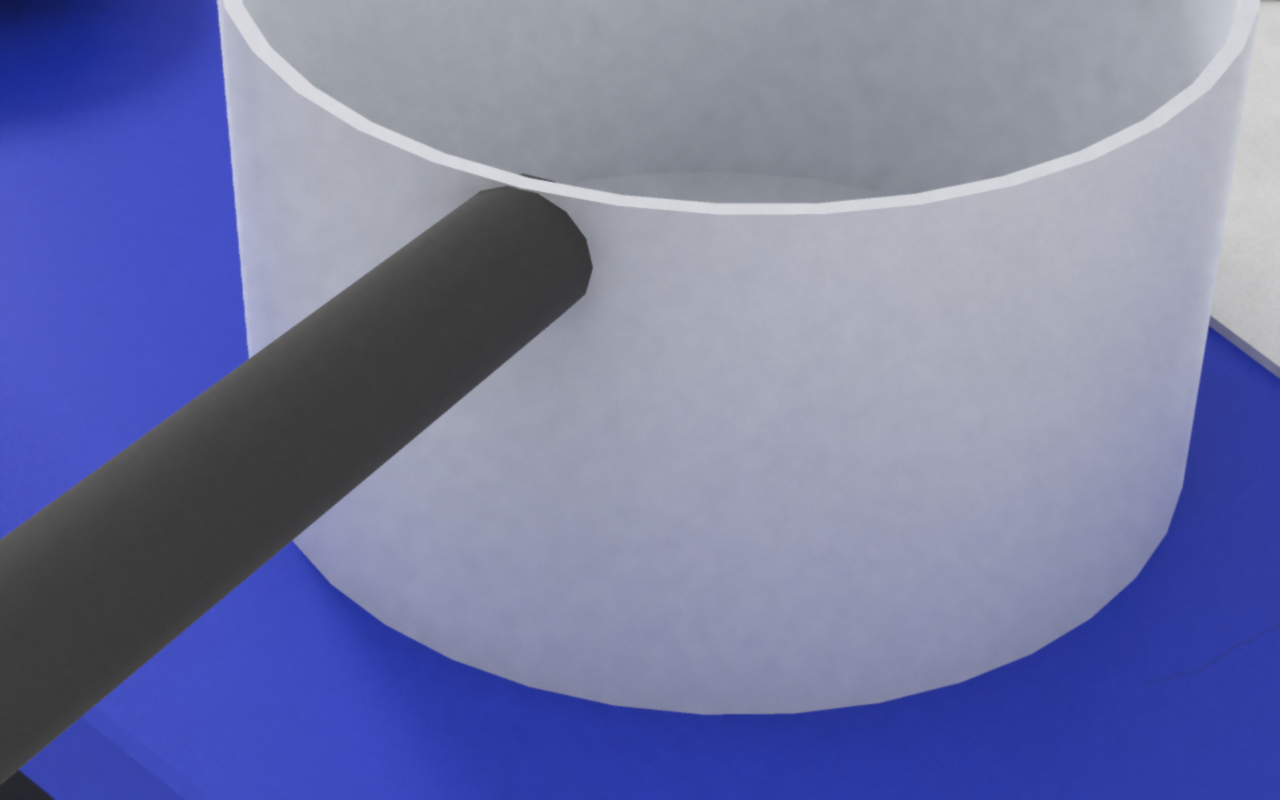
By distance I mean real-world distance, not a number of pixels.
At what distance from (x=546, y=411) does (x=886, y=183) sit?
0.170m

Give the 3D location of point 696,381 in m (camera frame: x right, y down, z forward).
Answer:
(0.008, -0.003, 0.528)

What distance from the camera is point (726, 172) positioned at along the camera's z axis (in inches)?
27.43

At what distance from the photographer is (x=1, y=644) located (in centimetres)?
38.5

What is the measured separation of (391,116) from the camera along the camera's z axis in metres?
0.658

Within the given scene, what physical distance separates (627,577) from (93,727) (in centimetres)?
8.9

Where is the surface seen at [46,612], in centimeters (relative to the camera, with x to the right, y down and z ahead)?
(-6.6, 2.3, 39.2)

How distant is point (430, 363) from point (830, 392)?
8.1cm

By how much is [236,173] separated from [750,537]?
108 mm

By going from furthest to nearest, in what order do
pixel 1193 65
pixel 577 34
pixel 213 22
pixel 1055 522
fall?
pixel 213 22 > pixel 577 34 > pixel 1193 65 > pixel 1055 522

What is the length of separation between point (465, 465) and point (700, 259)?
5.9 centimetres

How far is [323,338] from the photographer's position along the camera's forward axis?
1.513ft

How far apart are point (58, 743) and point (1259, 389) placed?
8.88 inches

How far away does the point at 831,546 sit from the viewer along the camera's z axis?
0.548 meters

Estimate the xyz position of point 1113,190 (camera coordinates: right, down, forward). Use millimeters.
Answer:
(71, -31, 532)

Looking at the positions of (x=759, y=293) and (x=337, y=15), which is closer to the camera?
(x=759, y=293)

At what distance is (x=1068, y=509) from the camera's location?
0.567 metres

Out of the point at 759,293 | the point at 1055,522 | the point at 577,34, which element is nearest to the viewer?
the point at 759,293

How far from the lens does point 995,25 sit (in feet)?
2.162

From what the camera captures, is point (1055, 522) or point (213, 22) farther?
point (213, 22)

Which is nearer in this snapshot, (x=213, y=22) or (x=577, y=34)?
(x=577, y=34)

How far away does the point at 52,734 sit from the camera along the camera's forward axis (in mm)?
393

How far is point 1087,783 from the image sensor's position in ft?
1.816
